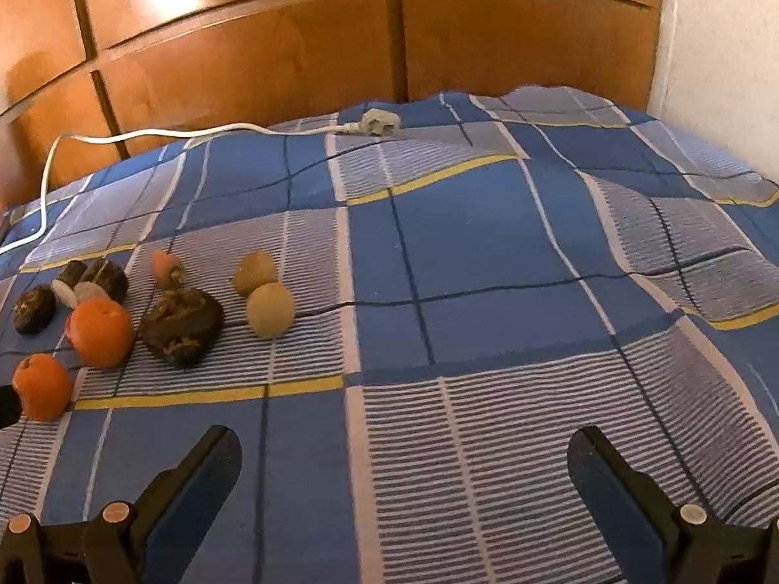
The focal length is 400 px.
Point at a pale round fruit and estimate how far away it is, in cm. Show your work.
Position in the image: (270, 306)
Edges: (270, 283), (270, 338)
Size in the image = 338 - 283 = 55 px
Physical size ≈ 2.8 cm
Depth = focal length × physical size / size in the image = 400 × 2.8 / 55 = 20.4 cm
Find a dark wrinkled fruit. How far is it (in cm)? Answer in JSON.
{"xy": [180, 327], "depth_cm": 17.4}
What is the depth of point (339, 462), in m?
0.145
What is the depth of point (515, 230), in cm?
24.4
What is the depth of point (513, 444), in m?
0.147
